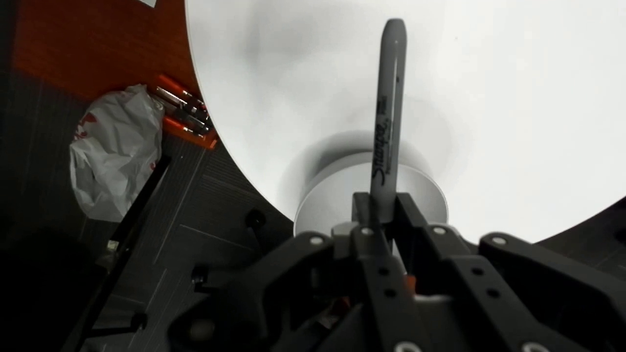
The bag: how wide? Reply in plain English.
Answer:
The bag is roughly 24.0 centimeters across.
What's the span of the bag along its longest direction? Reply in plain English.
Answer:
The physical length of the bag comes to roughly 36.5 centimeters.
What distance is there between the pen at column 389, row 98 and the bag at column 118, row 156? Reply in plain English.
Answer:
The straight-line distance between the pen and the bag is 95.8 centimeters.
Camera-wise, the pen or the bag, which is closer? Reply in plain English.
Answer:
Of the pen and the bag, the camera is closer to the pen.
